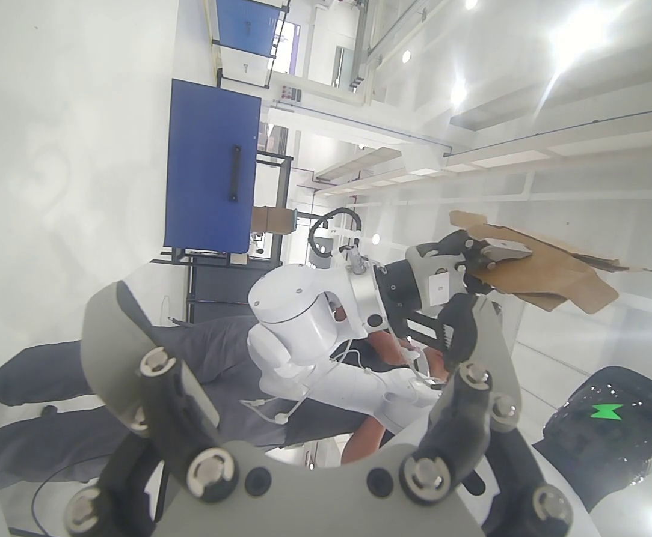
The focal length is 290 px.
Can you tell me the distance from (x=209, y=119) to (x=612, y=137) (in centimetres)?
511.9

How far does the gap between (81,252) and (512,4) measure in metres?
6.066

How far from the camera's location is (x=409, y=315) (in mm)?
293

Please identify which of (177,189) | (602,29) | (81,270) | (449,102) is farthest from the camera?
(449,102)

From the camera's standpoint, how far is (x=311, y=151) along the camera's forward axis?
738.1 centimetres

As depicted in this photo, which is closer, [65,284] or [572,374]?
[65,284]

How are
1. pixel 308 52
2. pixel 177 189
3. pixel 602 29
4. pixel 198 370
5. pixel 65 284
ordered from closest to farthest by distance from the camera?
pixel 65 284 < pixel 177 189 < pixel 198 370 < pixel 602 29 < pixel 308 52

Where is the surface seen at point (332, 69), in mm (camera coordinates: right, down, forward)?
(138, -4413, 6486)

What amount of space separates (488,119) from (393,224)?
2.753 metres

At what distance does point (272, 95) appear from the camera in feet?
18.253

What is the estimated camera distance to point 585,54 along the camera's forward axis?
3.549 meters

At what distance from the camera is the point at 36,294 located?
0.215 metres

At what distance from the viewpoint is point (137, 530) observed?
58 mm

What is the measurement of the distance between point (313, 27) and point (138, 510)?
8074 mm

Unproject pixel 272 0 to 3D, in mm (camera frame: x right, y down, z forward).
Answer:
(-712, -3545, 3773)

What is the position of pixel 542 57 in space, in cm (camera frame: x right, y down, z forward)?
(306.3, -299.4, 396.6)

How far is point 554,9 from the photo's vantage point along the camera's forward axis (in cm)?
360.4

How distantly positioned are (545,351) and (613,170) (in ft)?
9.064

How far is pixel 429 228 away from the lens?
6185 millimetres

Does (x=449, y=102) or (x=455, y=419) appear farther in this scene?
(x=449, y=102)

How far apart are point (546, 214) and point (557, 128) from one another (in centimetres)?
125.9

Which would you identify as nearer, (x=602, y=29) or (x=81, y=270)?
(x=81, y=270)

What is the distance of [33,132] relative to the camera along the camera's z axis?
199 mm
